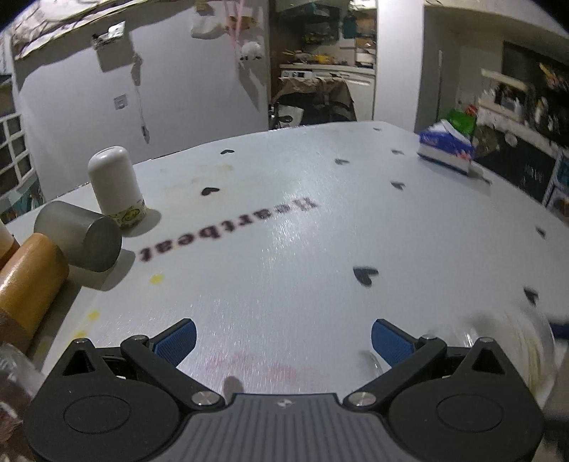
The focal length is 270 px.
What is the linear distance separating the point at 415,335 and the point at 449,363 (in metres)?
0.124

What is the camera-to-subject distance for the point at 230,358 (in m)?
0.182

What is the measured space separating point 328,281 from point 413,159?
0.403 metres

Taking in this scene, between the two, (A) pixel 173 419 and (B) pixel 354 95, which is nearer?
(A) pixel 173 419

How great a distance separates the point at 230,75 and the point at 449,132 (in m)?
0.962

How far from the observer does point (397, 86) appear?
149.7 cm

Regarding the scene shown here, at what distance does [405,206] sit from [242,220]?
0.722 ft

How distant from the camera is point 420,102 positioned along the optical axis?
1.412m

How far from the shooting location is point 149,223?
31.7 centimetres

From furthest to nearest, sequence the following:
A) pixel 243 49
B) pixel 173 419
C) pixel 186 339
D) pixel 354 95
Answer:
pixel 354 95, pixel 243 49, pixel 186 339, pixel 173 419

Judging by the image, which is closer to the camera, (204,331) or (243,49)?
(204,331)

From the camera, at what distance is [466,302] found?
0.209 m

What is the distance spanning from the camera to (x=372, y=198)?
347mm

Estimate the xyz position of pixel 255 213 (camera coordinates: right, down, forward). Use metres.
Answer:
(-0.035, -0.056, 0.321)

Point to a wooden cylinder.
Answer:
[28,281]

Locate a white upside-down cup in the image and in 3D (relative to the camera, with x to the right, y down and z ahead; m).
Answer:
[116, 187], at (-0.212, -0.091, 0.277)

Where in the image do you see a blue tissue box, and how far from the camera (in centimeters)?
(446, 151), 42.9 centimeters

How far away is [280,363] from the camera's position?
0.588 ft

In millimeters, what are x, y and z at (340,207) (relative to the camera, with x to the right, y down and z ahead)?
(72, -67, 330)

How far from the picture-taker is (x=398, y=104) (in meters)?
1.572
